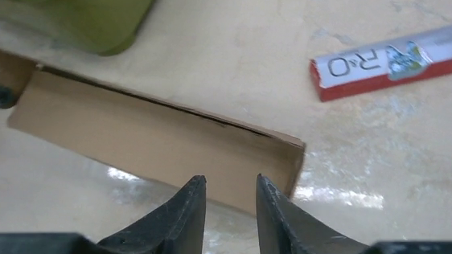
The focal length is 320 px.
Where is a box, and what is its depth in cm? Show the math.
Location: (151, 138)
Edge pixels: (119, 169), (141, 95)
Apparent size = √((141 − 119)² + (169 − 95)²) = 77 px
True size ≈ 6.4 cm
Depth = focal length × true size ÷ apparent size = 320 × 6.4 ÷ 77 = 26.6 cm
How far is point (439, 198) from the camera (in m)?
0.38
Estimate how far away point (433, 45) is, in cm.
39.0
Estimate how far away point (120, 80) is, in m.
0.49
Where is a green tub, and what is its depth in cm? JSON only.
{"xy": [92, 8], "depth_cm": 39.9}
